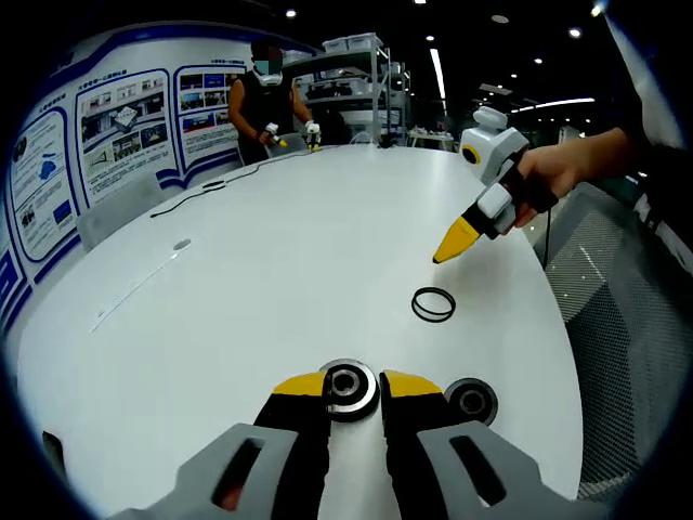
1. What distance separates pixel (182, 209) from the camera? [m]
~0.544 meters
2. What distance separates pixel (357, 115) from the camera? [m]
~2.312 meters
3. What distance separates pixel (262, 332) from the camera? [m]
~0.194 meters
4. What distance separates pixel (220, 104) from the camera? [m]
~1.586 meters
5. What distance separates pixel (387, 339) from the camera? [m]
~0.185 meters
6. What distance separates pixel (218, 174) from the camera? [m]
~1.933 meters
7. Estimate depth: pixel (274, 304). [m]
~0.222 meters
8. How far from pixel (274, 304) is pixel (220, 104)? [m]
~2.471 meters
